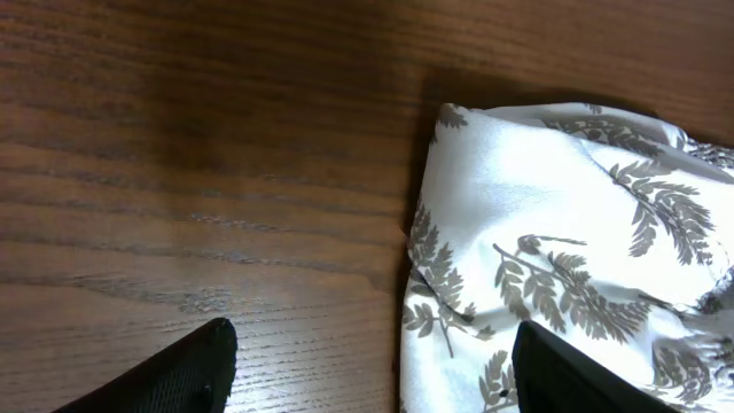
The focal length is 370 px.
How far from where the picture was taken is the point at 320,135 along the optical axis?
15.5 cm

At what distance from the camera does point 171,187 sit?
0.139 m

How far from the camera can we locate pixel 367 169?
16.4 centimetres

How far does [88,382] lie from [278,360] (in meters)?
0.069

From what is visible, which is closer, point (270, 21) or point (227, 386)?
point (227, 386)

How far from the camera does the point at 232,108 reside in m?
0.142

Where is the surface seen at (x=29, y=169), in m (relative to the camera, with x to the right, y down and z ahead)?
(-0.114, -0.012, 0.123)

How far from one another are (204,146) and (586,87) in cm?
19.5

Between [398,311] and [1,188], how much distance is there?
15.7cm

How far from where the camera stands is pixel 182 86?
13.6 cm

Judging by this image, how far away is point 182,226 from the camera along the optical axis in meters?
0.142

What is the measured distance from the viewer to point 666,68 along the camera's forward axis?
0.220 m

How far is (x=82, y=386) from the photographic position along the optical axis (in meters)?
0.137

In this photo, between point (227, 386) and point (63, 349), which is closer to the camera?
point (227, 386)

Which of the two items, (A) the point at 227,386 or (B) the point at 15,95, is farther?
(B) the point at 15,95

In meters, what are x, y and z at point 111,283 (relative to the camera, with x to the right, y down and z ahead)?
(-0.095, 0.029, 0.136)

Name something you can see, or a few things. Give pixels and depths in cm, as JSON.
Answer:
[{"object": "dress", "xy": [551, 230], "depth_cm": 15.2}]

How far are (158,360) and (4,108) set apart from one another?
0.364 feet
